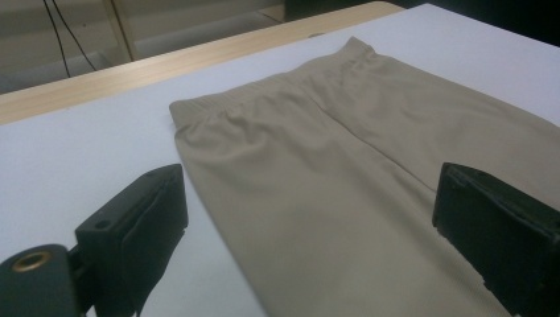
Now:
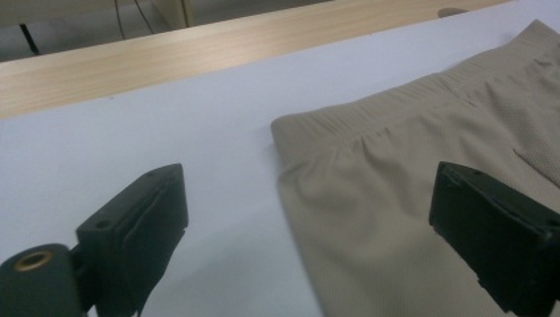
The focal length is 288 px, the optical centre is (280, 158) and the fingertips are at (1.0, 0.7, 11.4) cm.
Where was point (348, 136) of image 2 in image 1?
[216, 109]
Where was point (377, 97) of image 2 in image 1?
[238, 87]
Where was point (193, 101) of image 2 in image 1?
[124, 104]
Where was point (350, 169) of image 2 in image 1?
[215, 125]
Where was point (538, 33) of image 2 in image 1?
[354, 44]
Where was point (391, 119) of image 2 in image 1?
[245, 98]
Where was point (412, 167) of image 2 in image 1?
[255, 121]
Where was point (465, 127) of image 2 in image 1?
[291, 99]
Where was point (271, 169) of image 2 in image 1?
[171, 133]
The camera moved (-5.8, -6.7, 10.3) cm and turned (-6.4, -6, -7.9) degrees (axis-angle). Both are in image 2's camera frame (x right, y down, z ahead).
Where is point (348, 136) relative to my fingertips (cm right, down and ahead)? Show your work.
Same point in image 1: (216, 109)
Lens distortion: small
Corrected for the turn = (216, 109) rotated by (6.4, 6, 7.9) degrees = (255, 70)
Shift in x = 255 − 348 = -93 px
Pixels from centre = 255 − 280 = -25 px
Depth = (focal length × move right − pixels from centre × move ahead) ÷ shift = (288 × (-5.8) − (-25) × 10.3) ÷ (-93) = (-1670.4 − (-257.5)) ÷ (-93) = -1412.9 ÷ (-93) = 15.2 cm
Right of the camera = (x − centre x) × depth ÷ focal length = (348 − 280) × 15.2 ÷ 288 = 3.6 cm
Down from the camera = (y − centre y) × depth ÷ focal length = (136 − 158) × 15.2 ÷ 288 = -1.2 cm
Offset = (right, down, depth) − fingertips = (3.6, -1.2, 15.2) − (1.0, 0.7, 11.4) = (2.6, -1.9, 3.8) cm
Would closing now pinch that exact spot? no
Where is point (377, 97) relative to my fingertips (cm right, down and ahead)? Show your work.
Same point in image 1: (238, 87)
Lens distortion: small
Corrected for the turn = (238, 87) rotated by (6.4, 6, 7.9) degrees = (280, 49)
Shift in x = 280 − 377 = -97 px
Pixels from centre = 280 − 280 = 0 px
Depth = (focal length × move right − pixels from centre × move ahead) ÷ shift = (288 × (-5.8) − 0 × 10.3) ÷ (-97) = (-1670.4 − 0) ÷ (-97) = -1670.4 ÷ (-97) = 17.2 cm
Right of the camera = (x − centre x) × depth ÷ focal length = (377 − 280) × 17.2 ÷ 288 = 5.8 cm
Down from the camera = (y − centre y) × depth ÷ focal length = (97 − 158) × 17.2 ÷ 288 = -3.6 cm
Offset = (right, down, depth) − fingertips = (5.8, -3.6, 17.2) − (1.0, 0.7, 11.4) = (4.8, -4.3, 5.8) cm
Would closing now pinch that exact spot? no
